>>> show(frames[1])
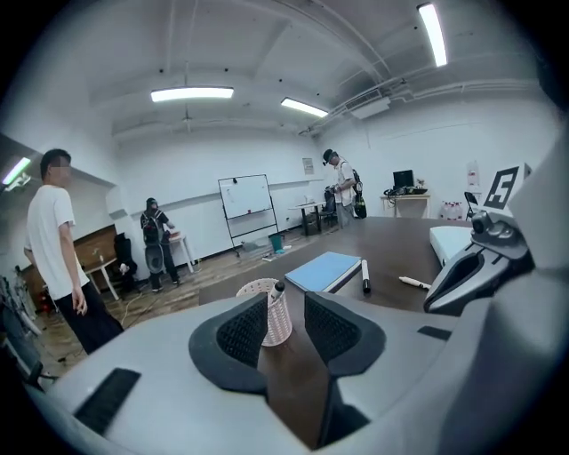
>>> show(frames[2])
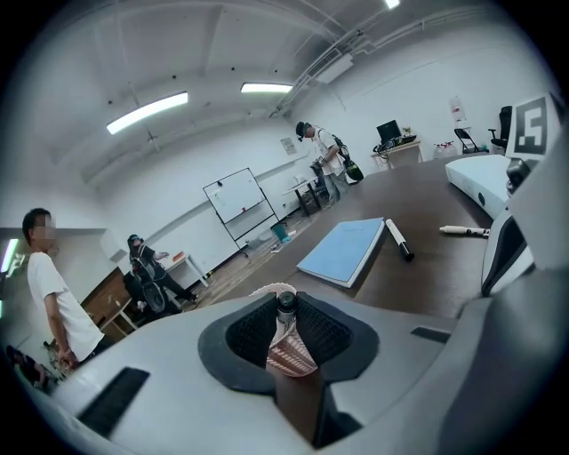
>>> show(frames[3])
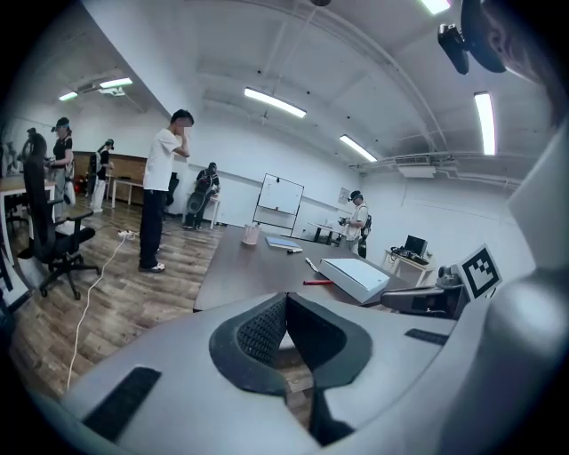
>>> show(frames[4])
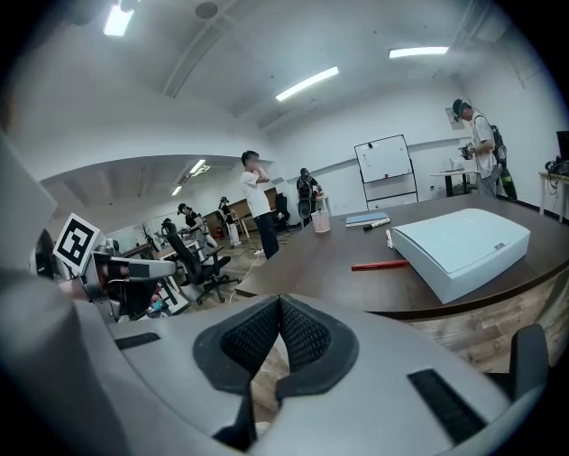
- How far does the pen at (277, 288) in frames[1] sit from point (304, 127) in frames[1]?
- It's about 4.60m.
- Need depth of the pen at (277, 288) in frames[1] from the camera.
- The depth is 0.18m.
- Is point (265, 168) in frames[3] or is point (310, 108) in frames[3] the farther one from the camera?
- It would be point (265, 168) in frames[3].
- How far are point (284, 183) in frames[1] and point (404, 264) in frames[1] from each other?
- Estimated: 3.66m.
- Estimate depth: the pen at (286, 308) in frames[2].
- Approximately 0.10m.
